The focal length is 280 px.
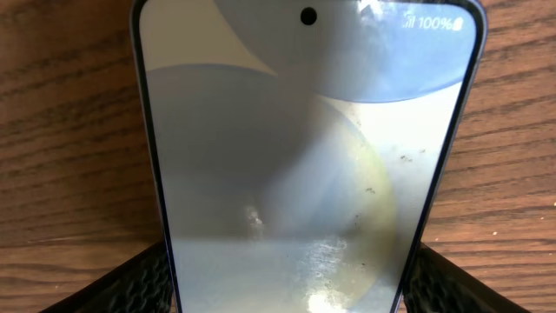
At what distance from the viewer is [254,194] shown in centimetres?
7.3

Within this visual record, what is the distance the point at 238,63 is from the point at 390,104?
35 millimetres

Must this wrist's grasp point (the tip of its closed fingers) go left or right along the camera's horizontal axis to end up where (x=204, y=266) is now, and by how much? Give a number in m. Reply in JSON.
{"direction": "left", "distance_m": 0.021}

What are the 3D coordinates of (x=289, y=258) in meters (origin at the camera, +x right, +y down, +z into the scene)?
(0.003, 0.029, 0.081)

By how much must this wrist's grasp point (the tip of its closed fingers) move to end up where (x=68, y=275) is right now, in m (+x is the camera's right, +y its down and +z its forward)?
(-0.076, 0.009, 0.007)

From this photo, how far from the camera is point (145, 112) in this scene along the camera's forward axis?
2.62 inches

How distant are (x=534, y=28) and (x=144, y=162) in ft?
0.350

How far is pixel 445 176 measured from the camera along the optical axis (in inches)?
3.30

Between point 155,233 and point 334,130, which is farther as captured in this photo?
point 155,233

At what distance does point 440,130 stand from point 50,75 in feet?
0.321

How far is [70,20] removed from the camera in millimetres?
66

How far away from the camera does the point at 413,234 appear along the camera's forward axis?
0.257 ft

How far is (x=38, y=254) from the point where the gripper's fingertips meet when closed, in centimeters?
8.3

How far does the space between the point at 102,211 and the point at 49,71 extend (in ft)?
0.143

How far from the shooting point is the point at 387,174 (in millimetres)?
70

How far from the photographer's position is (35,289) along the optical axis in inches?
4.13

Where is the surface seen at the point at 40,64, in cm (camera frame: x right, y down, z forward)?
(-6.0, -2.3, 7.1)

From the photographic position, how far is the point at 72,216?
91 mm

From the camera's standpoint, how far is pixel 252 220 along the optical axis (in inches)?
3.01

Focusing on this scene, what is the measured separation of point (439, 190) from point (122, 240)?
10.4 cm

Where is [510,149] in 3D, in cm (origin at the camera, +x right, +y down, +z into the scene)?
(6.7, -0.2, 8.0)

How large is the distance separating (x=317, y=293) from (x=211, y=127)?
60 mm
